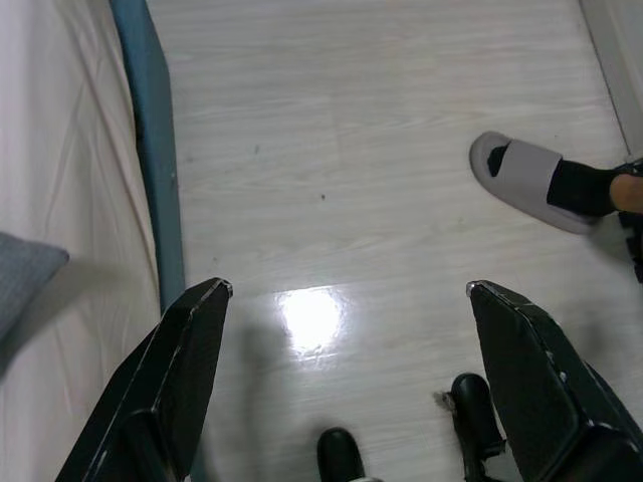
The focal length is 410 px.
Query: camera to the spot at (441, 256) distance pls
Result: Somewhere near 75.5 centimeters.
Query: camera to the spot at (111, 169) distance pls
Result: Somewhere near 37.8 centimeters.
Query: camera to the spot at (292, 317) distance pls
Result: Somewhere near 70.8 centimeters.
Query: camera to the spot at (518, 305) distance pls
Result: Somewhere near 8.9 centimeters.
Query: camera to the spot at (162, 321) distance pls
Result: Somewhere near 8.3 centimeters.
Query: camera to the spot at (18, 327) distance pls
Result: Somewhere near 27.0 centimeters.
